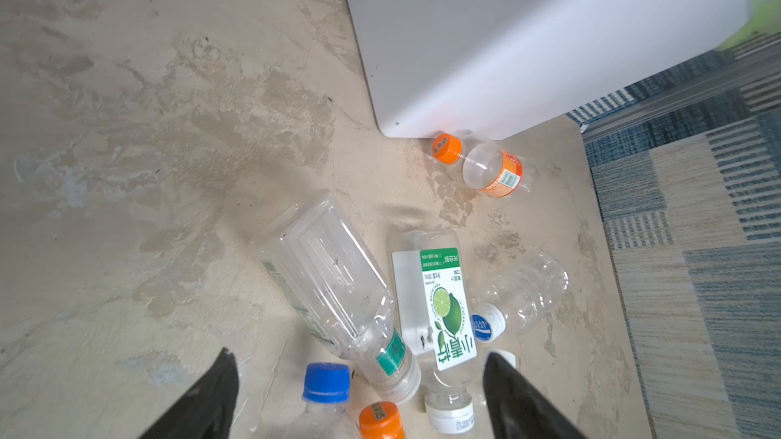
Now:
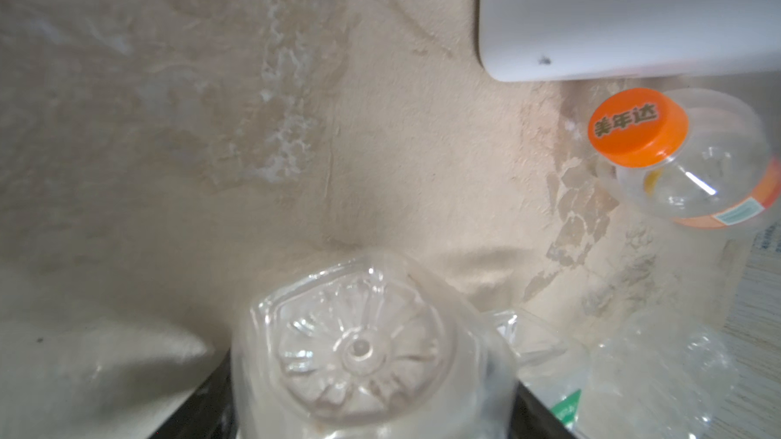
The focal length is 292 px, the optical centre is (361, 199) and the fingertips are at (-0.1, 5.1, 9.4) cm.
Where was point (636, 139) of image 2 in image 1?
[444, 149]
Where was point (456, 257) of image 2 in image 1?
[390, 207]
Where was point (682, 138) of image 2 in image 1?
[460, 147]
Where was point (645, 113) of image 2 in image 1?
[444, 140]
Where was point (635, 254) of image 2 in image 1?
[501, 228]
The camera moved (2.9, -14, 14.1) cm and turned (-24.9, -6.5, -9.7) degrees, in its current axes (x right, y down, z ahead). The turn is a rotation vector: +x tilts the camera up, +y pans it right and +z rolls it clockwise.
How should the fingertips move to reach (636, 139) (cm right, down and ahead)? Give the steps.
Same point in image 1: (444, 149)
Lens distortion: small
Without the rotation = (444, 149) rotated by (24.9, 6.5, 9.7) degrees = (523, 15)
Shift in y = 15 − 139 = -124 px
Pixels from centre = 15 − 199 = -184 px
Depth = (focal length × move down − pixels from centre × move ahead) ÷ shift = (292 × (-14) − (-184) × 14.1) ÷ (-124) = (-4088 − (-2594.4)) ÷ (-124) = -1493.6 ÷ (-124) = 12.0 cm
Right of the camera ≈ 11.4 cm
Down from the camera ≈ -2.3 cm
Offset = (right, down, depth) − fingertips = (11.4, -2.3, 12.0) − (-0.1, 5.1, 9.4) = (11.5, -7.4, 2.6) cm
Would closing now pinch that exact spot? no
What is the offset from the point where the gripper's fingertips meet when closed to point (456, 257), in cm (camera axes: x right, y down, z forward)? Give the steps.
Same point in image 1: (390, 207)
Lens distortion: small
Without the rotation = (390, 207) rotated by (24.9, 6.5, 9.7) degrees = (438, 81)
Shift in y = 81 − 257 = -176 px
Pixels from centre = 81 − 199 = -118 px
Depth = (focal length × move down − pixels from centre × move ahead) ÷ shift = (292 × (-14) − (-118) × 14.1) ÷ (-176) = (-4088 − (-1663.8)) ÷ (-176) = -2424.2 ÷ (-176) = 13.8 cm
Right of the camera = (x − centre x) × depth ÷ focal length = (456 − 361) × 13.8 ÷ 292 = 4.5 cm
Down from the camera = (y − centre y) × depth ÷ focal length = (257 − 199) × 13.8 ÷ 292 = 2.7 cm
Offset = (right, down, depth) − fingertips = (4.5, 2.7, 13.8) − (-0.1, 5.1, 9.4) = (4.6, -2.4, 4.4) cm
Would closing now pinch that exact spot? no
